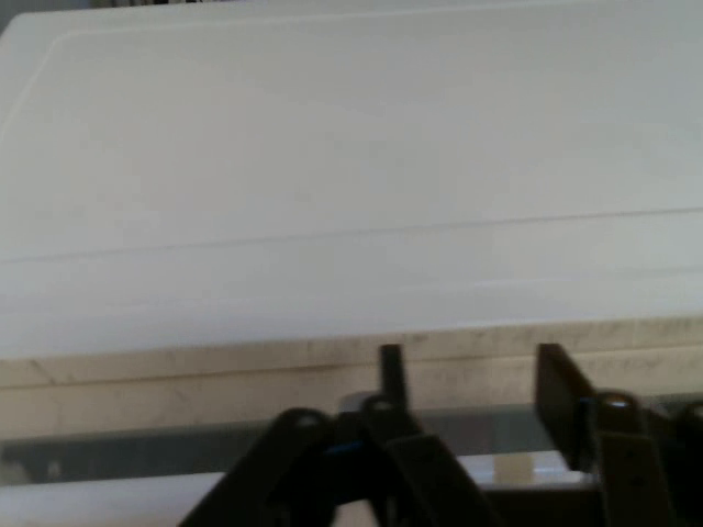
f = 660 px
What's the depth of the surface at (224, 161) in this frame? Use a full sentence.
In camera coordinates, the surface at (224, 161) has a depth of 12.1 inches.

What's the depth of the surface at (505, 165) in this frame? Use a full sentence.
In camera coordinates, the surface at (505, 165) has a depth of 11.6 inches.

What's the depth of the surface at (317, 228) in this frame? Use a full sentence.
In camera coordinates, the surface at (317, 228) has a depth of 10.6 inches.

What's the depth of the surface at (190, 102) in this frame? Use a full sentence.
In camera coordinates, the surface at (190, 102) has a depth of 13.7 inches.

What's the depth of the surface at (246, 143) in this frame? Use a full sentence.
In camera coordinates, the surface at (246, 143) has a depth of 12.5 inches.

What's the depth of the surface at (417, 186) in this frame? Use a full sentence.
In camera coordinates, the surface at (417, 186) has a depth of 11.3 inches.

